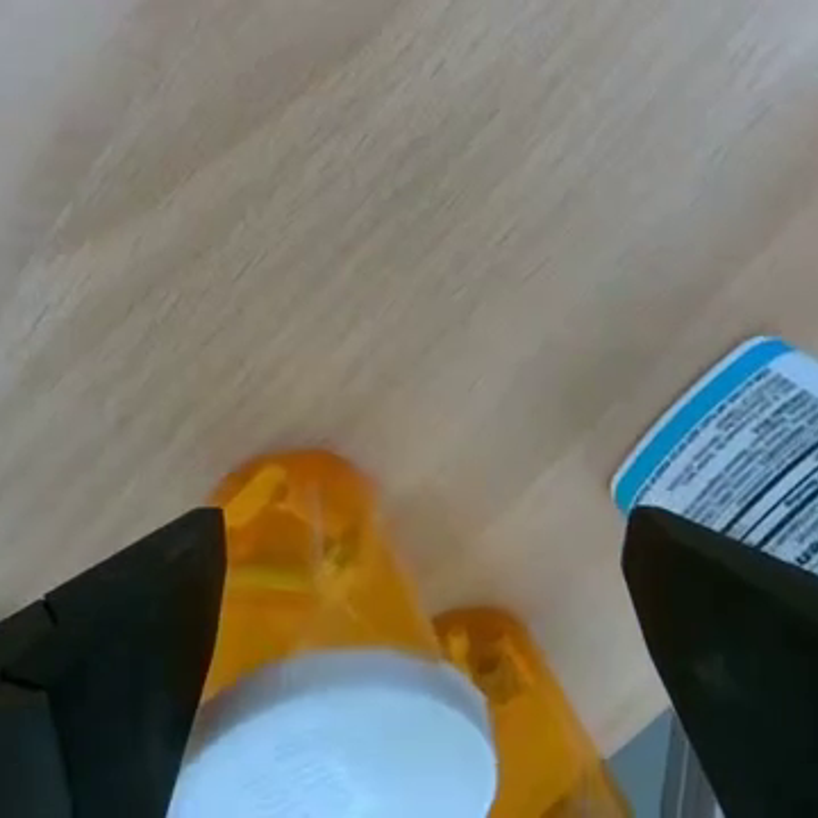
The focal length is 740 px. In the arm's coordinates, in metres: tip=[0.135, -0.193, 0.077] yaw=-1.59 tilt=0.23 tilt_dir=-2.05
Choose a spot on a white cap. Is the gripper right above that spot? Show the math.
White cap: at (348, 735)
Spot straight below the gripper: (353, 409)
Offset right in the picture ≈ -0.016 m
Offset up in the picture ≈ -0.009 m
Picture right, in the arm's axes = (cos(yaw), sin(yaw)) = (cos(-1.59), sin(-1.59)) = (-0.019, -1.000)
Picture up, in the arm's axes = (-sin(yaw), cos(yaw)) = (1.000, -0.019)
Move = offset right × picture right + offset up × picture up = -0.016 × (-0.019, -1.000) + (-0.009) × (1.000, -0.019) = (-0.009, 0.016) m
Goal = tip + move = (0.135, -0.193) + (-0.009, 0.016) = (0.126, -0.177) m
Length of the move = √((-0.009)² + 0.016²) = 0.018 m
Lined up (within 0.02 m)? 0.018 < 0.02, so yes
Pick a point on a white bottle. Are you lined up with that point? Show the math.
White bottle: at (787, 457)
Spot straight below the gripper: (353, 409)
Offset right in the picture ≈ 0.070 m
Offset up in the picture ≈ 0.001 m
Picture right, in the arm's axes = (cos(yaw), sin(yaw)) = (cos(-1.59), sin(-1.59)) = (-0.019, -1.000)
Picture up, in the arm's axes = (-sin(yaw), cos(yaw)) = (1.000, -0.019)
Move = offset right × picture right + offset up × picture up = 0.070 × (-0.019, -1.000) + 0.001 × (1.000, -0.019) = (0.000, -0.070) m
Goal = tip + move = (0.135, -0.193) + (0.000, -0.070) = (0.135, -0.263) m
Length of the move = √(0.000² + (-0.070)²) = 0.070 m
Lined up (within 0.02 m)? 0.070 ≥ 0.02, so no
